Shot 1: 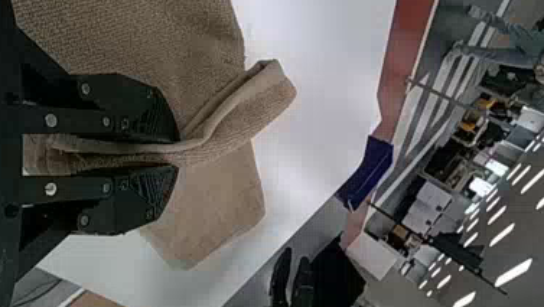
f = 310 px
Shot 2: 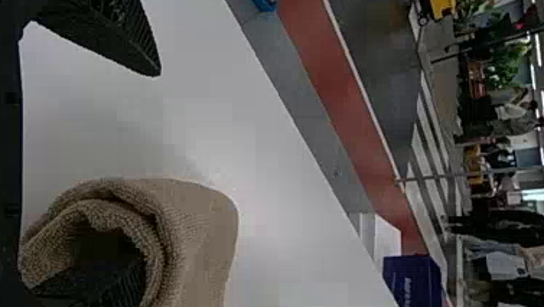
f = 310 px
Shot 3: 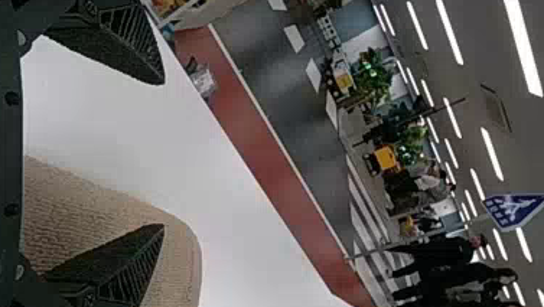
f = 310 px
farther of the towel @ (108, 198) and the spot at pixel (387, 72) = spot at pixel (387, 72)
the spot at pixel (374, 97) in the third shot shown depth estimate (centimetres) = 835
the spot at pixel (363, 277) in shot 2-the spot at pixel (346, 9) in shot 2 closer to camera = spot at pixel (363, 277) in shot 2
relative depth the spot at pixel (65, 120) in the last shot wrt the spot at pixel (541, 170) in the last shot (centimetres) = -400
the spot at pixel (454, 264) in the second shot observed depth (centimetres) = 531
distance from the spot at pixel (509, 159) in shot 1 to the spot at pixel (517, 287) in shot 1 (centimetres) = 461
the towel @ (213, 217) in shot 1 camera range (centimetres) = 45
